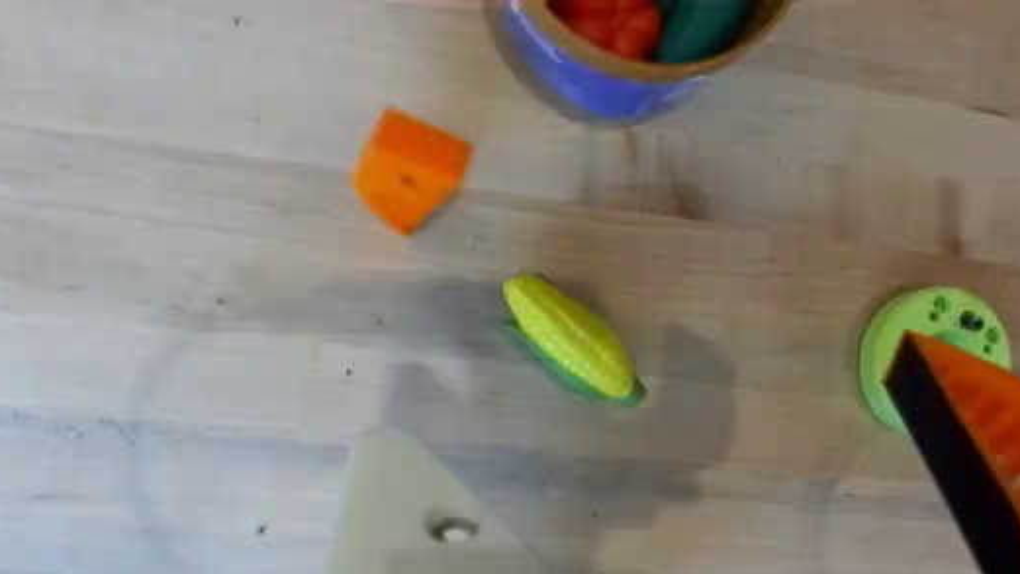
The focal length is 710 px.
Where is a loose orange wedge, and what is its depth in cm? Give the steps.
Location: (412, 169)
Edge pixels: (384, 221), (433, 125)
Span in the image = sqrt((433 - 384)^2 + (221 - 125)^2) = 108 px
Actual span: about 6.7 cm
Distance from the camera = focal length * actual span / span in the image = 710 * 6.7 / 108 = 44.0 cm
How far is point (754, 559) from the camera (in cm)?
49.0
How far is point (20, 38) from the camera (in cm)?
43.1
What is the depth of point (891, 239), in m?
0.518
